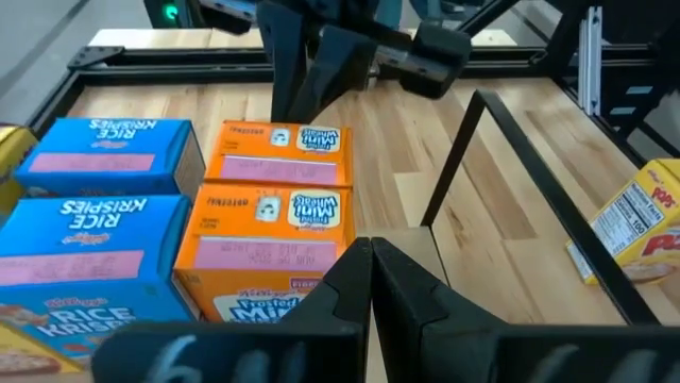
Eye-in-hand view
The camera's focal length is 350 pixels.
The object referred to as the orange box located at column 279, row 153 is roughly seven centimetres long.
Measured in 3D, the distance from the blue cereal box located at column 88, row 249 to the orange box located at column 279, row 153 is nine centimetres.
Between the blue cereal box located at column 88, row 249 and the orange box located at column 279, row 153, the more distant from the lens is the orange box.
